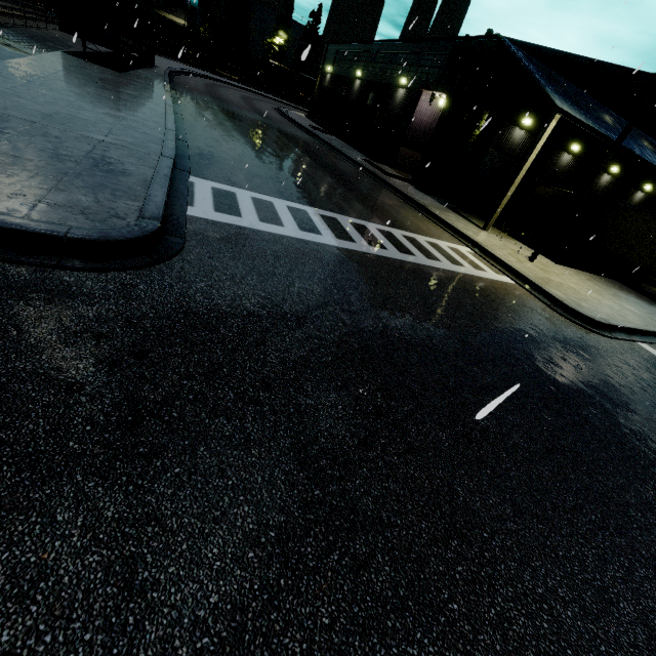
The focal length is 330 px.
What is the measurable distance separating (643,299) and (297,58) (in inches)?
3102

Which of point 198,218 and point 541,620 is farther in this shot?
point 198,218

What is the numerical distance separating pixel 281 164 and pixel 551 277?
1210 cm

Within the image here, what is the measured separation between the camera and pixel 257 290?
5.40m

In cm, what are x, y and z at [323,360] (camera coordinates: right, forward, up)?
(-6, 452, -45)

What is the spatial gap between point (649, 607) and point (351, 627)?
3140 millimetres

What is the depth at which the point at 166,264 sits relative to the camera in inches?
201

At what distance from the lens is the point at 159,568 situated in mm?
2195

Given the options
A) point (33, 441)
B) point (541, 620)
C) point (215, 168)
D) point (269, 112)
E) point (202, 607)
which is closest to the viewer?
point (202, 607)

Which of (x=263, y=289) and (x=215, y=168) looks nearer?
(x=263, y=289)

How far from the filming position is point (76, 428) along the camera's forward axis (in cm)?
273

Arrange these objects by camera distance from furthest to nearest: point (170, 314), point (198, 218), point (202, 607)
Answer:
1. point (198, 218)
2. point (170, 314)
3. point (202, 607)

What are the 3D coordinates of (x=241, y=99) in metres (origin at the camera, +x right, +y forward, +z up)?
(-9.04, 34.22, 23.79)

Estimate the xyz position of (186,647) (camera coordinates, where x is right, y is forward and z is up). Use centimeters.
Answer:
(-84, 195, -190)

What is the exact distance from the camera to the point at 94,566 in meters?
2.10

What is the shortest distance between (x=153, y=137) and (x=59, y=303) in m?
8.32

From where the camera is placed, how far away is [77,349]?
335 cm

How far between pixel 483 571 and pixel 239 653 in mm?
2130

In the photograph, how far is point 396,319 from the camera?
6230 mm

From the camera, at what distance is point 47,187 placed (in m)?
5.27

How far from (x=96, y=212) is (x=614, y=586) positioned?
26.3 feet

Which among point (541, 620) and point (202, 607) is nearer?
point (202, 607)

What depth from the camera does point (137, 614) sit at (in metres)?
1.99
